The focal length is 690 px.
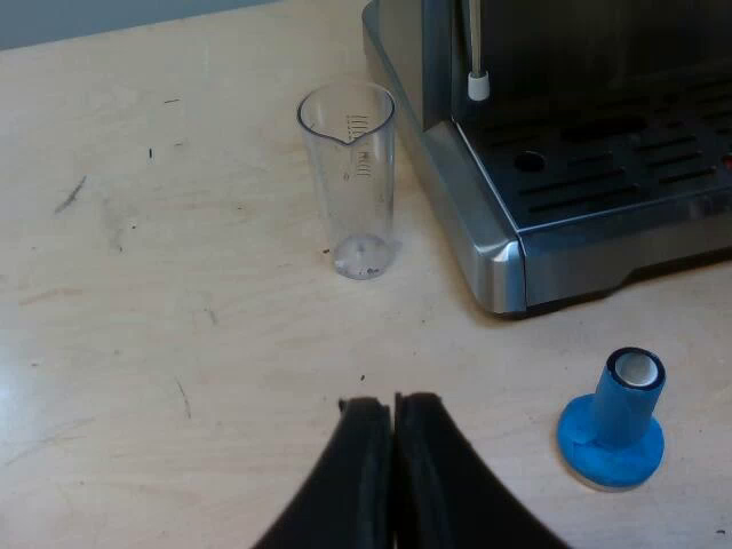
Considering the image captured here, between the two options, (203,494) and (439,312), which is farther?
(439,312)

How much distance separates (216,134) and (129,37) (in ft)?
0.63

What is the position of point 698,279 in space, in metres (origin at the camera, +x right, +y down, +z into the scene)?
(0.196, -0.007, 0.426)

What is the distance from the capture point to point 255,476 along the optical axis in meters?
0.36

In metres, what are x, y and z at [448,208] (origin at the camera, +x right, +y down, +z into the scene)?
(0.044, -0.050, 0.418)

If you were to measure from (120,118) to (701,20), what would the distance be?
44.0cm

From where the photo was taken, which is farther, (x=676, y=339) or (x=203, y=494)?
(x=676, y=339)

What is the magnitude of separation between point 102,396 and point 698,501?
31.9 centimetres

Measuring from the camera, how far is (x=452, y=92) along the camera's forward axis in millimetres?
441

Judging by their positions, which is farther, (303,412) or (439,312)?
(439,312)

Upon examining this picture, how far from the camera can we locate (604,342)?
39.9 centimetres

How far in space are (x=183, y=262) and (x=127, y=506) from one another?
0.17 metres

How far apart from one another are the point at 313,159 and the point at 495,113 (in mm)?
142

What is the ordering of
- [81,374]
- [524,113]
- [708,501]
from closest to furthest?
[708,501] < [81,374] < [524,113]

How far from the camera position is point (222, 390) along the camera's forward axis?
0.40 metres

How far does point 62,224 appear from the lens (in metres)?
0.50

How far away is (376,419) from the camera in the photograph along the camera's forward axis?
104 mm

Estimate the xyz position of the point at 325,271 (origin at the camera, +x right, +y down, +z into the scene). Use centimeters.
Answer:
(-3.3, -1.3, 45.0)

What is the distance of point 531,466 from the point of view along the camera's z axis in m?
0.35

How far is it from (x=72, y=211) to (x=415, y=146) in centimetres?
25.1

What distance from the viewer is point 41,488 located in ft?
1.19

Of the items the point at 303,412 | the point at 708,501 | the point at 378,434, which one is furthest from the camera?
the point at 303,412

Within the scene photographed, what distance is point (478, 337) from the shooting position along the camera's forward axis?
40.7cm
